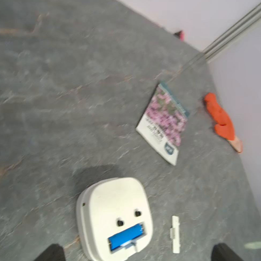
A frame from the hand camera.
How far are the tips of the gripper jaws from the cylindrical battery at (126,236)? [metres] A rough figure will do. Digits only. -> 0.13
What distance is the rounded plastic alarm at (114,198) from the robot's fingertips? [metres] A rough figure will do. Digits only. -> 0.13
